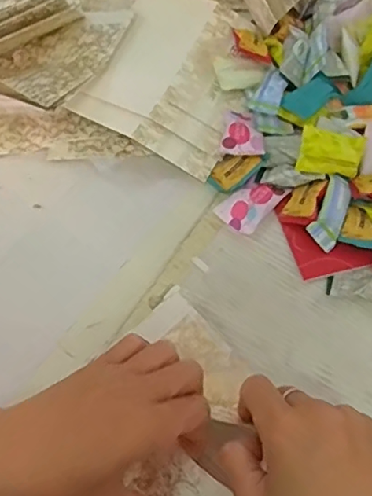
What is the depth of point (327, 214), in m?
0.431
